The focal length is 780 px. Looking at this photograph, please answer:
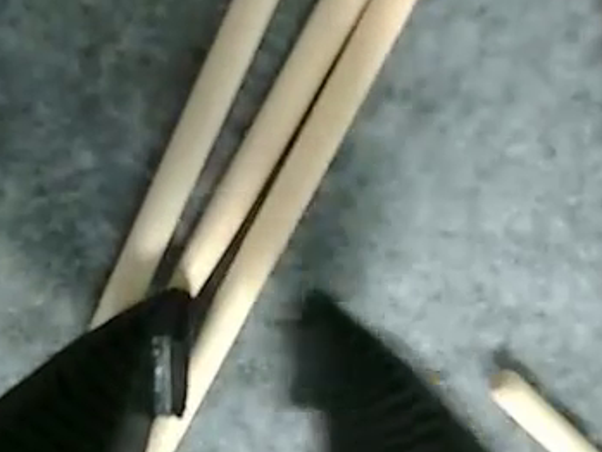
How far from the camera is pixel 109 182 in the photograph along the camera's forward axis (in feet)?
0.34

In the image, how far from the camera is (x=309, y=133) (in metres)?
0.10

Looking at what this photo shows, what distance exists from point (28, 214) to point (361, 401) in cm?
5.1

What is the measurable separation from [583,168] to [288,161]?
1.62 inches

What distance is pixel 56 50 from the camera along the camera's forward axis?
9.7 centimetres

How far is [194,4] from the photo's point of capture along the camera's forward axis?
9.7cm

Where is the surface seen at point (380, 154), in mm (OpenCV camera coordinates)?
(11, -10, 107)

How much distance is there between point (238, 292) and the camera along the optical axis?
113 millimetres

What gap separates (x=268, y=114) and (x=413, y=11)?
23 millimetres

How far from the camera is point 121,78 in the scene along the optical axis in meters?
0.10

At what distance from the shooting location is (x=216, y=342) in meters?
0.12

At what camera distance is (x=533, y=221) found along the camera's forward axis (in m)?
0.11

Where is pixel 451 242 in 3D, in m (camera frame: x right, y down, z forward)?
(0.021, 0.002, 0.114)

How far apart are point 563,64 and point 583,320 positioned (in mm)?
40

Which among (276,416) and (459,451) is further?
(276,416)

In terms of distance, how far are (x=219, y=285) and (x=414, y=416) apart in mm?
33

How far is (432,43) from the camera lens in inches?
4.02

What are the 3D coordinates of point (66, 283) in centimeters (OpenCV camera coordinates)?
(-3.4, 0.8, 11.0)
